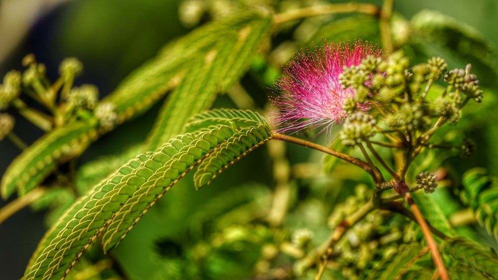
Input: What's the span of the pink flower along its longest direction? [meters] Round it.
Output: Around 0.05m long.
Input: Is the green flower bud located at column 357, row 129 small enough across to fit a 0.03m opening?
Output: Yep.
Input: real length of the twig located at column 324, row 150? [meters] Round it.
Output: 0.04m or so.
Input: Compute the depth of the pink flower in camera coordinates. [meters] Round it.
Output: The camera is 0.25m from the pink flower.
